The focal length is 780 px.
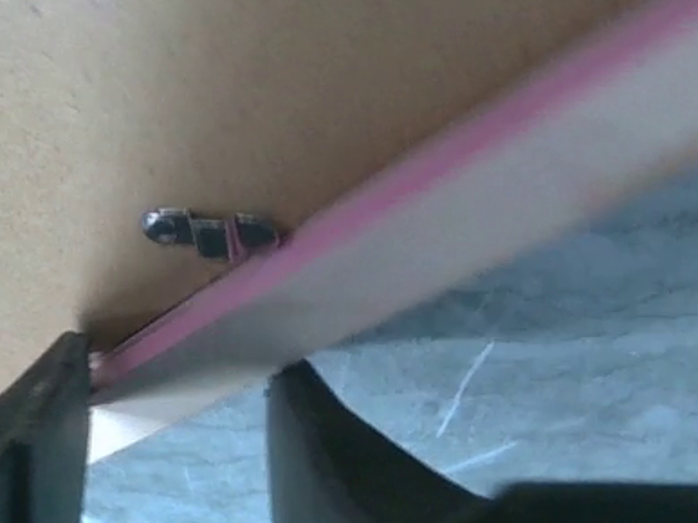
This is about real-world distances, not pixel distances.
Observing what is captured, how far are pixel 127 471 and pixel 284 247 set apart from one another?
10.5 centimetres

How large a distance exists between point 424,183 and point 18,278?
81mm

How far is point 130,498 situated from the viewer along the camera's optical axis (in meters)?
0.211

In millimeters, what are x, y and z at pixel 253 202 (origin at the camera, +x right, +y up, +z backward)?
(-15, 9, -124)

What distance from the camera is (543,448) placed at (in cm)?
16.8

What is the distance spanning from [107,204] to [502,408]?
0.283 feet

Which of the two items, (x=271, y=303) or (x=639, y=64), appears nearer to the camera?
(x=639, y=64)

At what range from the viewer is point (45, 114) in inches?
4.51

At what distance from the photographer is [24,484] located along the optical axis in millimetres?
80

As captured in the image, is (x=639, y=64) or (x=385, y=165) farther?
(x=385, y=165)

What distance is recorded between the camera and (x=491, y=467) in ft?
0.574

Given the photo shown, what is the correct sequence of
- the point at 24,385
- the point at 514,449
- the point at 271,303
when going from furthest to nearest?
the point at 514,449, the point at 271,303, the point at 24,385

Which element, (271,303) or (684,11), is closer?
(684,11)

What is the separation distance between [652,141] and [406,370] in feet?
0.226

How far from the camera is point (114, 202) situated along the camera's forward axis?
0.413ft

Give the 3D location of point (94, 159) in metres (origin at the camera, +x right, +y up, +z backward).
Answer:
(-0.041, 0.016, -0.120)

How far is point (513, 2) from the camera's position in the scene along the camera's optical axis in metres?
0.098

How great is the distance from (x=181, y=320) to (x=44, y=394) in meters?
0.038

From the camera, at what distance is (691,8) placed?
9.2 centimetres

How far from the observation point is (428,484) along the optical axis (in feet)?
0.269

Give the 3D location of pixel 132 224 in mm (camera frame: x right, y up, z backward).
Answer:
(-37, 6, -129)

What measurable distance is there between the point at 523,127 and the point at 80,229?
75 mm

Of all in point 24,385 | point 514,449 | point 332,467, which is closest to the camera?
point 332,467
